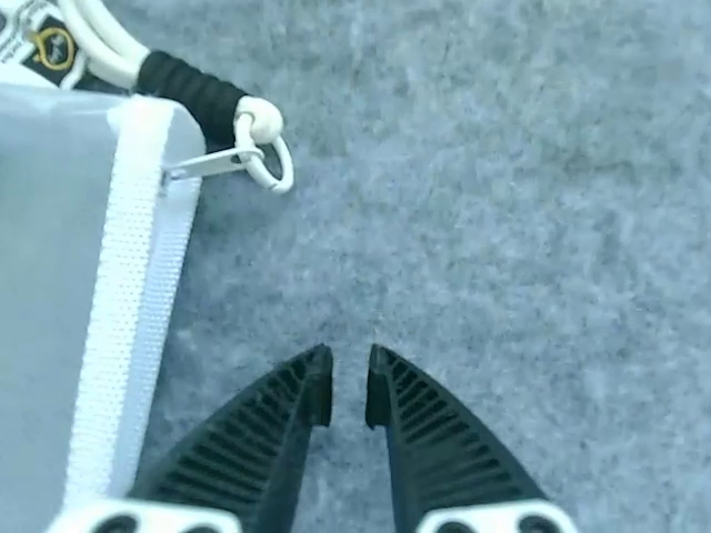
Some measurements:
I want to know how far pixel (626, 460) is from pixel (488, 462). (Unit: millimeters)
63mm
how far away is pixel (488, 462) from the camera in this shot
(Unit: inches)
3.4in
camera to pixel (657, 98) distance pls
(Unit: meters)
0.142m
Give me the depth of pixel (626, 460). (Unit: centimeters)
12.8cm
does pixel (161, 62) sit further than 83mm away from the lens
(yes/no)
Yes
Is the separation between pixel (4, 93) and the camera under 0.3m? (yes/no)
Yes
